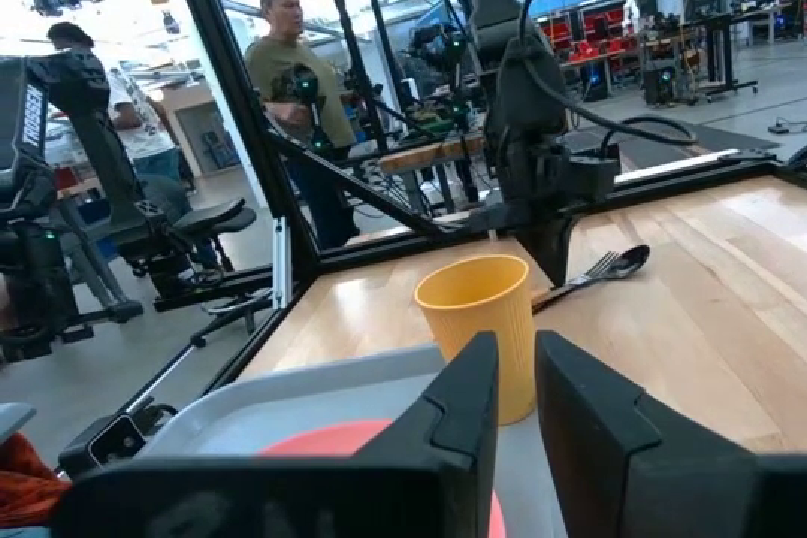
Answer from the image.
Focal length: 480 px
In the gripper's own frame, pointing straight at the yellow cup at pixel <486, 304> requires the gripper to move down.
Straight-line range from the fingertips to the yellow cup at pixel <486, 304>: 21.5 cm.
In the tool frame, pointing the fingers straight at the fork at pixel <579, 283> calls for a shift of 10.3 cm to the right and 15.2 cm down.
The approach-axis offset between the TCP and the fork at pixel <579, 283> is 40.8 cm.
